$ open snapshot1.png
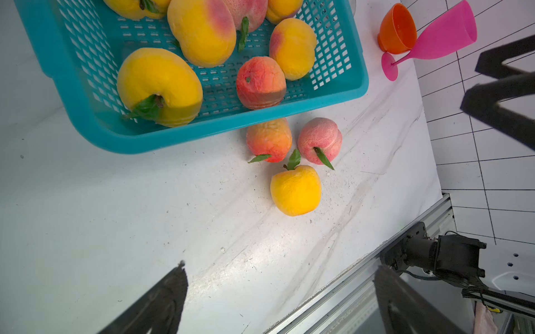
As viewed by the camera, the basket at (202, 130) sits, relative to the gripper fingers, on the left.
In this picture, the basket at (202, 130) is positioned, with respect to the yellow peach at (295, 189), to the left.
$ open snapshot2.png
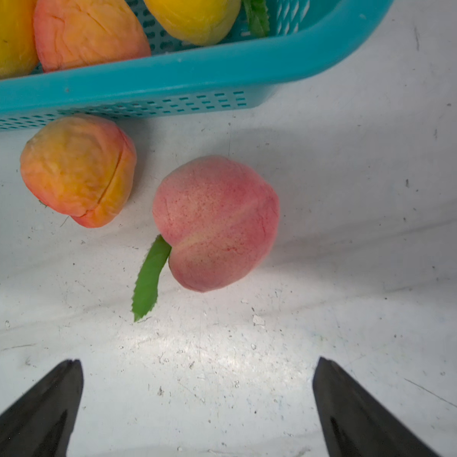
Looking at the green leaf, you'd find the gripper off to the right in this shot.
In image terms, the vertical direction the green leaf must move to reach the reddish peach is up.
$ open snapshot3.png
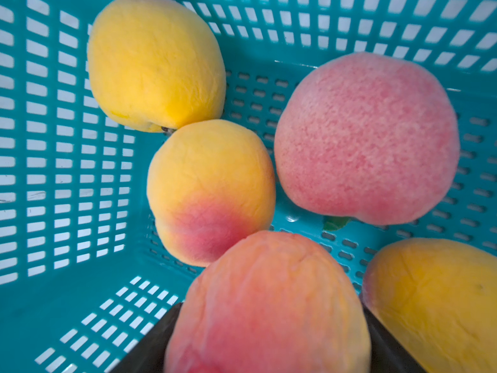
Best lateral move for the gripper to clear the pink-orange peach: left.
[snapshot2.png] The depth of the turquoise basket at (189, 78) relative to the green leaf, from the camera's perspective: closer.
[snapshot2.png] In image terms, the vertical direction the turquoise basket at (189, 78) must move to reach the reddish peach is down.
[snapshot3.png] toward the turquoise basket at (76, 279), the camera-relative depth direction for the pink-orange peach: farther
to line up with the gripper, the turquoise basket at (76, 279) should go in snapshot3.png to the right.
